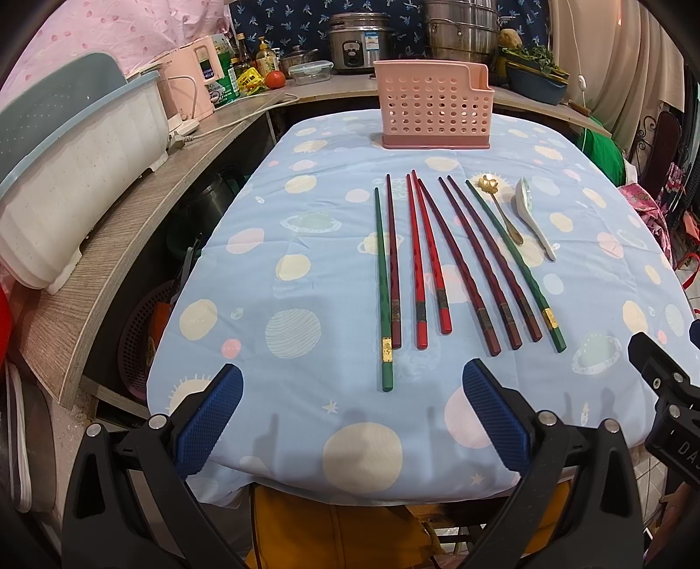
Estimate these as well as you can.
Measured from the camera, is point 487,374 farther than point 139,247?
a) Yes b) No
b)
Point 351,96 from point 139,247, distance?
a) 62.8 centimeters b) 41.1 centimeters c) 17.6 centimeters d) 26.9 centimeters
a)
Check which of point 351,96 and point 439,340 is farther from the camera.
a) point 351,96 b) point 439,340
a)
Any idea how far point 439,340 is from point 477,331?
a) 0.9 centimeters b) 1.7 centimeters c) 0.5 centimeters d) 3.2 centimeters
d)
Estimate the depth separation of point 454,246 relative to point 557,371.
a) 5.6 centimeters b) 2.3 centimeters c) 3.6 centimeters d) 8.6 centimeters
d)
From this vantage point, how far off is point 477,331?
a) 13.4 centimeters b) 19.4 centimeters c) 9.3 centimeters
b)
